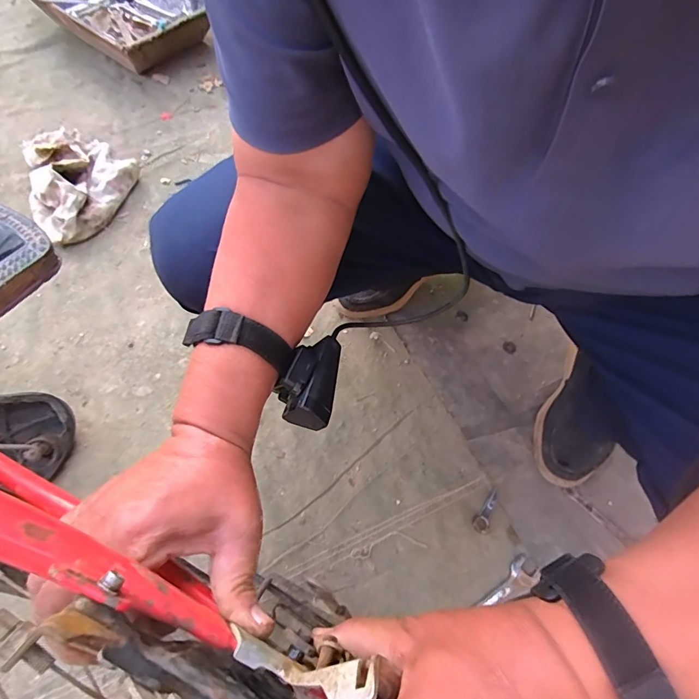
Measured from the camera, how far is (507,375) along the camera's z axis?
675 mm

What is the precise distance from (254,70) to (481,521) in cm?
56.0

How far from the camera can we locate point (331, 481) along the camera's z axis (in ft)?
1.940

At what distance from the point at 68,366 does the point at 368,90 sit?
2.102 feet

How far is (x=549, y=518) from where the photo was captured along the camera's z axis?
1.876 ft

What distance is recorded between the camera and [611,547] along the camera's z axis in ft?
1.845

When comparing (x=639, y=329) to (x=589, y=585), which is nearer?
(x=589, y=585)

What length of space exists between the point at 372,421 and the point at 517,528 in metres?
0.243

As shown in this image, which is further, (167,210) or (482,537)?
(482,537)

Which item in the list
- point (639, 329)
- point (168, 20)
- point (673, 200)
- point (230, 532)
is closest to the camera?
point (673, 200)

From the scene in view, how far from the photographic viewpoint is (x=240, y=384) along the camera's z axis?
28.2cm

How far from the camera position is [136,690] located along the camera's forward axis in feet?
0.534

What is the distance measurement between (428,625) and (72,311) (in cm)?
71.8

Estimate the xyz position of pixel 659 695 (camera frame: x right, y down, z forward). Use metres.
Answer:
(0.123, 0.138, 0.167)

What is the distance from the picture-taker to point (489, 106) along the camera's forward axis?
6.47 inches

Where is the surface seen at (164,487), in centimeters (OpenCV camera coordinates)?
(-10.6, 8.0, 24.2)

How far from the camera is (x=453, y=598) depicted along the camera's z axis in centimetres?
52.4

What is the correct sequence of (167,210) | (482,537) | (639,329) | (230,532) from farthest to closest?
1. (482,537)
2. (167,210)
3. (639,329)
4. (230,532)

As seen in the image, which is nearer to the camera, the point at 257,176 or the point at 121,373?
the point at 257,176

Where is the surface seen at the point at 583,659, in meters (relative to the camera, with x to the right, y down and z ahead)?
(0.101, 0.135, 0.182)

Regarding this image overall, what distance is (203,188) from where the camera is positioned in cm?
39.1

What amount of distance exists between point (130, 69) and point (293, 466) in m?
1.006

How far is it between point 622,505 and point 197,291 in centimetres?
62.5
